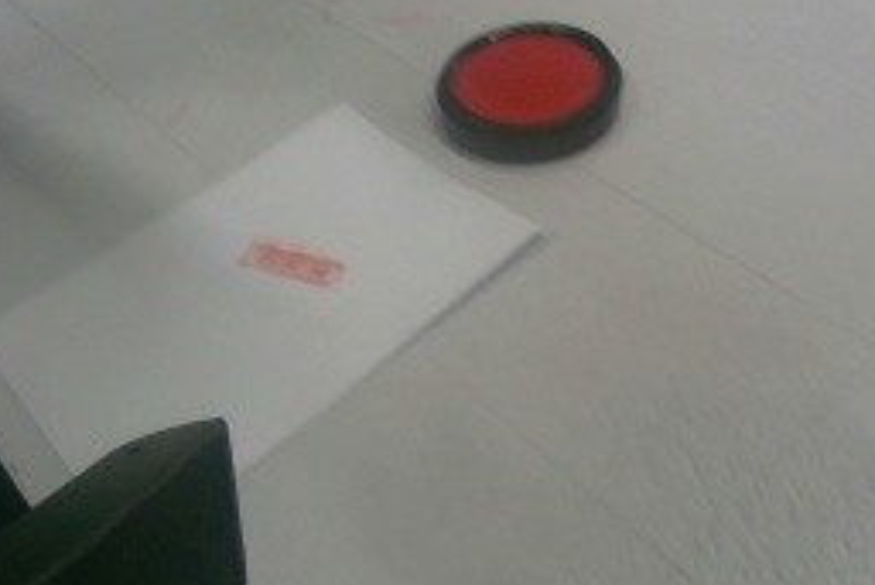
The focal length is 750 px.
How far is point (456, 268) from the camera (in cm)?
24.0
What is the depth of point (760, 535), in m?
0.186
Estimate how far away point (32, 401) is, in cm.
22.1
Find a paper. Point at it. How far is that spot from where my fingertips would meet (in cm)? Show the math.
Where the fingertips would meet: pixel (597, 442), depth ≈ 11.2 cm
Paper: pixel (251, 306), depth ≈ 23.6 cm
Ahead = object depth − fingertip depth = 23.6 − 11.2 = 12.4 cm
Right of the fingertips ≈ -10.0 cm
Down from the fingertips ≈ -3.6 cm
Distance = √(ahead² + right² + down²) = √(12.4² + (-10.0)² + (-3.6)²) = 16.3 cm
